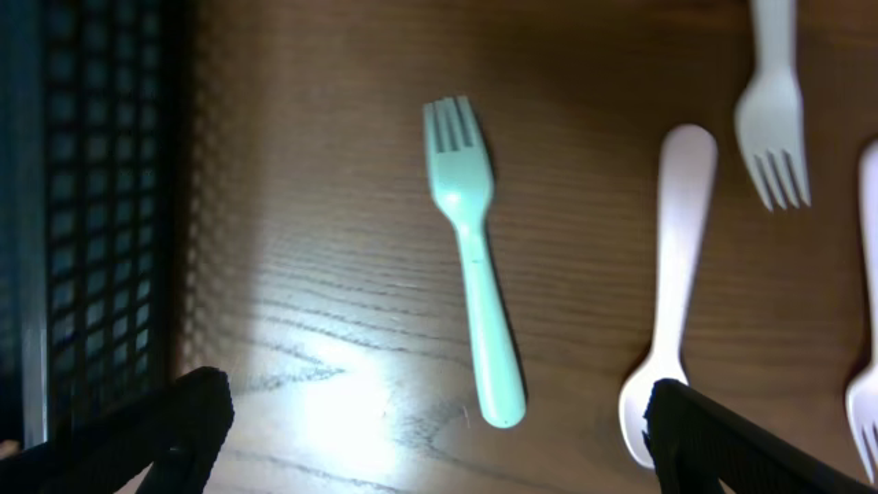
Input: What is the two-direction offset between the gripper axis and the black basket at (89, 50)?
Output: 115 mm to the left; 69 mm up
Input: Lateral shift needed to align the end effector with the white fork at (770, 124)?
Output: 146 mm to the right
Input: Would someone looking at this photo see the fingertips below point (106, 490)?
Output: No
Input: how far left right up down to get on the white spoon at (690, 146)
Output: 112 mm to the right; 30 mm up
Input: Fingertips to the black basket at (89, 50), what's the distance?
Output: ~160 mm
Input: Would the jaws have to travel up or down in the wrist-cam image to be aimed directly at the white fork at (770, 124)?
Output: Up
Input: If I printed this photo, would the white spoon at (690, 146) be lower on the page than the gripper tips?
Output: No
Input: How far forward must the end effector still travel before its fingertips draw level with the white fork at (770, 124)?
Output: ~127 mm
